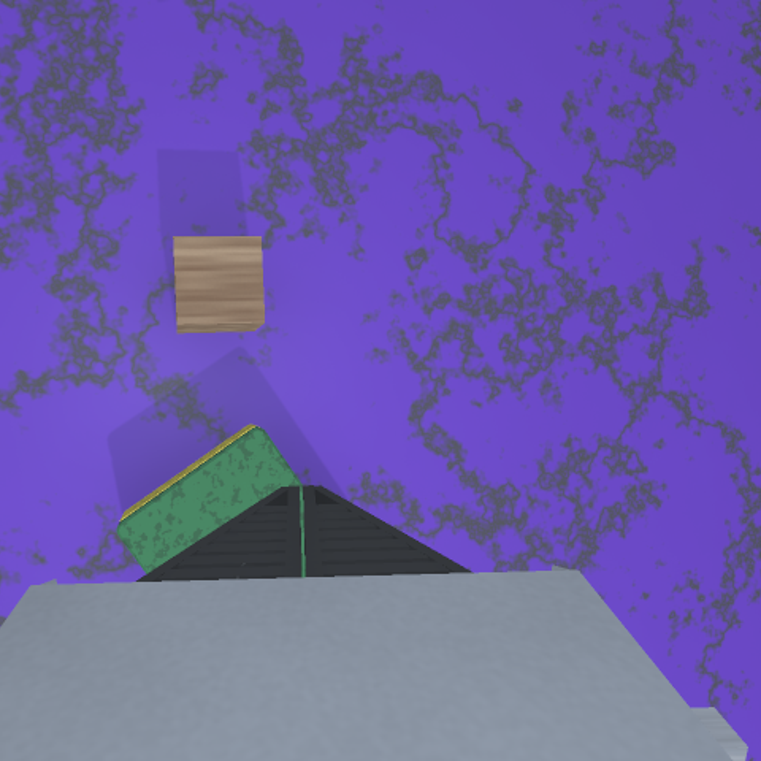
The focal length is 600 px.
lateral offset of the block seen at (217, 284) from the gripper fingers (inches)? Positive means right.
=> -1.2
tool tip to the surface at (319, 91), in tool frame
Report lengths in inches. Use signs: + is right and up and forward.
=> [0.4, 4.4, 7.2]
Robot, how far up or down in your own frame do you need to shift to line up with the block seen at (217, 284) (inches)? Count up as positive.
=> 1.4
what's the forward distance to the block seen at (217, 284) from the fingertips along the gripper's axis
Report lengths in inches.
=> 4.6
